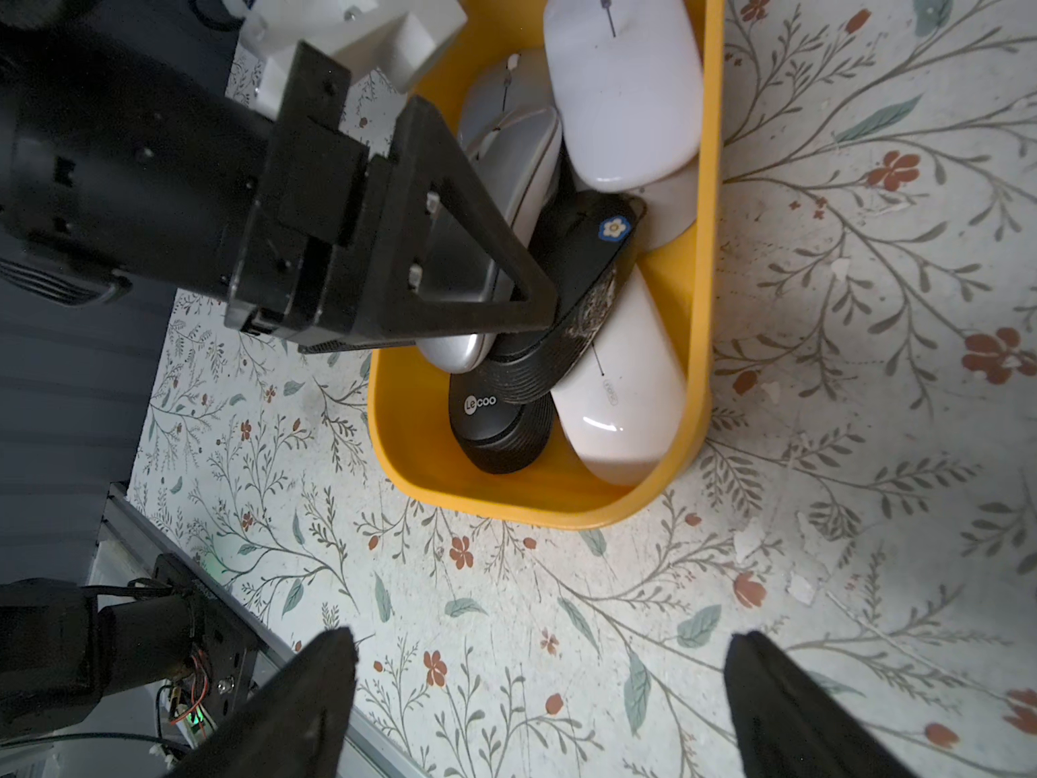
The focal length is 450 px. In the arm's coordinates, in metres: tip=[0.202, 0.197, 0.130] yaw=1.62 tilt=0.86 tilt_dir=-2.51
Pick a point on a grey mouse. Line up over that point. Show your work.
Grey mouse: pixel (534, 166)
Where the gripper would land: (699, 578)
Error right in the picture ≈ -0.035 m
Error up in the picture ≈ 0.153 m
Picture right, in the arm's axes = (cos(yaw), sin(yaw)) = (cos(1.62), sin(1.62)) = (-0.049, 0.999)
Picture up, in the arm's axes = (-sin(yaw), cos(yaw)) = (-0.999, -0.049)
Move = error right × picture right + error up × picture up = -0.035 × (-0.049, 0.999) + 0.153 × (-0.999, -0.049) = (-0.151, -0.042) m
Target = tip + move = (0.202, 0.197) + (-0.151, -0.042) = (0.051, 0.155) m
Distance to move = √((-0.151)² + (-0.042)²) = 0.157 m
Lined up to begin with (within 0.02 m)? 0.157 ≥ 0.02, so no
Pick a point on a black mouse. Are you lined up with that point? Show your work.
Black mouse: pixel (498, 413)
Where the gripper would land: (699, 578)
Error right in the picture ≈ -0.083 m
Error up in the picture ≈ 0.069 m
Picture right, in the arm's axes = (cos(yaw), sin(yaw)) = (cos(1.62), sin(1.62)) = (-0.049, 0.999)
Picture up, in the arm's axes = (-sin(yaw), cos(yaw)) = (-0.999, -0.049)
Move = error right × picture right + error up × picture up = -0.083 × (-0.049, 0.999) + 0.069 × (-0.999, -0.049) = (-0.065, -0.086) m
Target = tip + move = (0.202, 0.197) + (-0.065, -0.086) = (0.137, 0.111) m
Distance to move = √((-0.065)² + (-0.086)²) = 0.108 m
Lined up (within 0.02 m)? 0.108 ≥ 0.02, so no
